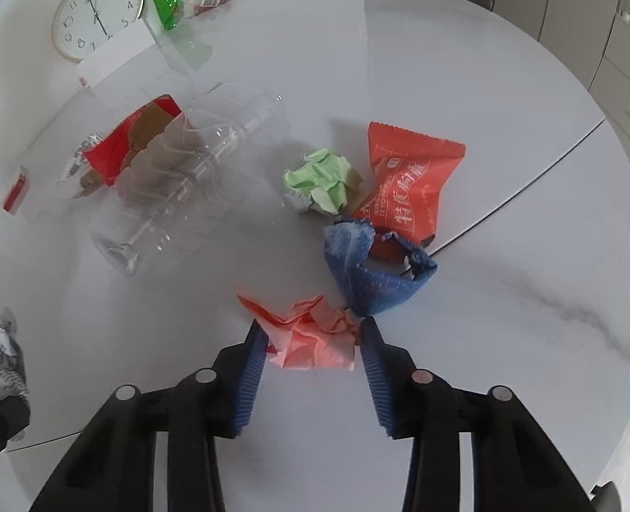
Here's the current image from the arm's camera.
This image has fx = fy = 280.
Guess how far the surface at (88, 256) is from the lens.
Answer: 17.8 centimetres
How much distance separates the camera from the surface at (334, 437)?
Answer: 10.9 centimetres
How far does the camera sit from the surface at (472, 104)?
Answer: 17.7 centimetres
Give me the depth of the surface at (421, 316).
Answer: 12.6 centimetres
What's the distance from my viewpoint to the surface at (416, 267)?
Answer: 12.0 centimetres
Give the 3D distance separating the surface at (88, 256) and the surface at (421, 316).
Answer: 25.7 centimetres
